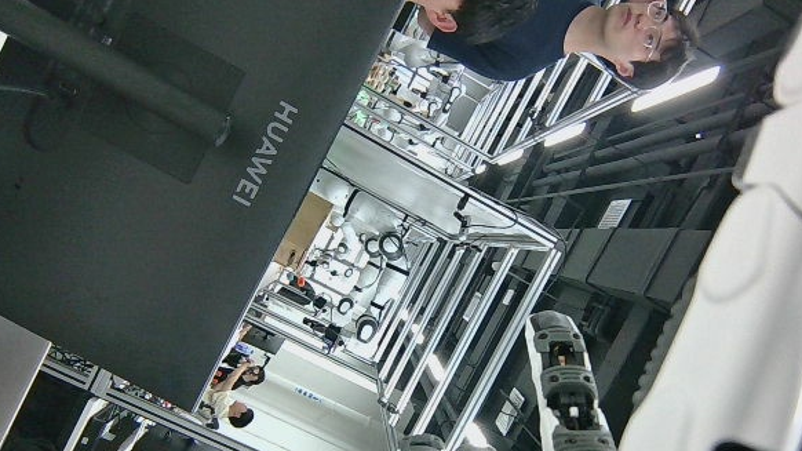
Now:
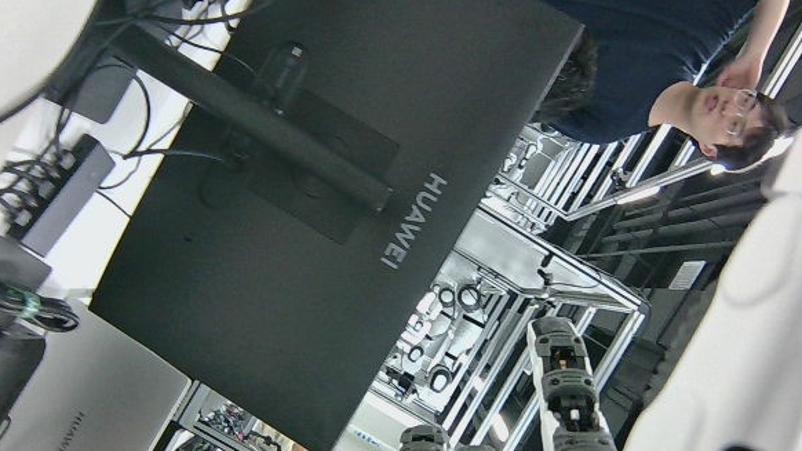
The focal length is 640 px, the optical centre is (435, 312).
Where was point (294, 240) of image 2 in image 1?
[135, 181]
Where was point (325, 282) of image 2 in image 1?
[174, 224]
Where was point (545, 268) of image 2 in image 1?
[461, 210]
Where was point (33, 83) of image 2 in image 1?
out of view
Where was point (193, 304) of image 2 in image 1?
[31, 256]
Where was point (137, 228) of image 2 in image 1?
out of view
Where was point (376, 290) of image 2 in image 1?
[231, 231]
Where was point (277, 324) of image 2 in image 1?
[126, 273]
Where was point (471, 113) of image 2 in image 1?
[319, 34]
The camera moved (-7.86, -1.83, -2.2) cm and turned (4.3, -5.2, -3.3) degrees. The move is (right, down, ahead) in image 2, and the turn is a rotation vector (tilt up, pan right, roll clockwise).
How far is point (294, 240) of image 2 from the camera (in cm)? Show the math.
Same point in image 1: (135, 181)
Lens distortion: small
Without the rotation = (135, 181) rotated by (-4.3, 5.2, 3.3) degrees = (213, 220)
Disparity in x = 213 − 294 = -81 px
Pixels from centre = 213 − 435 = -222 px
Depth = (focal length × move right − pixels from centre × move ahead) / disparity = (640 × (-7.86) − (-222) × (-2.2)) / (-81) = (-5030.4 − 488.4) / (-81) = -5518.8 / (-81) = 68.1 cm
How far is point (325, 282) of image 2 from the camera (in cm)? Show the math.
Same point in image 1: (174, 224)
Lens distortion: small
Without the rotation = (174, 224) rotated by (-4.3, 5.2, 3.3) degrees = (245, 262)
Disparity in x = 245 − 325 = -80 px
Pixels from centre = 245 − 435 = -190 px
Depth = (focal length × move right − pixels from centre × move ahead) / disparity = (640 × (-7.86) − (-190) × (-2.2)) / (-80) = (-5030.4 − 418) / (-80) = -5448.4 / (-80) = 68.1 cm
